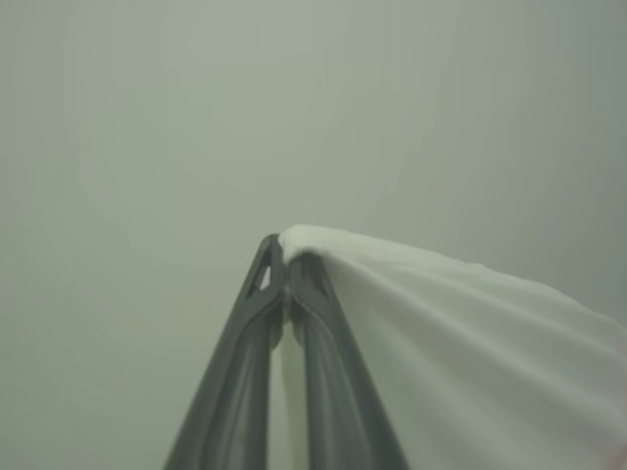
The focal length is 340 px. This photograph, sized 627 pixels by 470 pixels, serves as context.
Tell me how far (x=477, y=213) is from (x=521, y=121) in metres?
0.14

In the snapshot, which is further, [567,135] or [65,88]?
[567,135]

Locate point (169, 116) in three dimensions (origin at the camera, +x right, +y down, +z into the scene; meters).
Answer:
(-0.159, -0.131, 0.366)

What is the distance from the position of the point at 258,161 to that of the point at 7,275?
280 millimetres

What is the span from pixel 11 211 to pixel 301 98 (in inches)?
13.08

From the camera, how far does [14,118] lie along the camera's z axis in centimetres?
33.8

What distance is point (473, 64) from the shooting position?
1.406 feet

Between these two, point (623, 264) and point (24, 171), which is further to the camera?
point (623, 264)

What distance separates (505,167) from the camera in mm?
414

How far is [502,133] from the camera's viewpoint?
419 millimetres

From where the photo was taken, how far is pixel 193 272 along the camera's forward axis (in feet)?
1.21

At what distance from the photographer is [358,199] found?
38.9 cm

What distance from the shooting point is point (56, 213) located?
0.34 m

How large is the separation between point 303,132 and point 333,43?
0.13 meters

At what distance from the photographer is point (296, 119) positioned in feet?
1.27

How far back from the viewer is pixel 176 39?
0.38 meters

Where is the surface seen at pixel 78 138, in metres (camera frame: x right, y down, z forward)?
(-0.252, -0.103, 0.350)

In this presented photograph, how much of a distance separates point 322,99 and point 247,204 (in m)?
0.15

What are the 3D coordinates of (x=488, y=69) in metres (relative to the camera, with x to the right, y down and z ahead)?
(0.222, -0.211, 0.430)

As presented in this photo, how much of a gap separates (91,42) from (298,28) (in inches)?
9.43

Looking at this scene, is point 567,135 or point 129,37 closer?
point 129,37
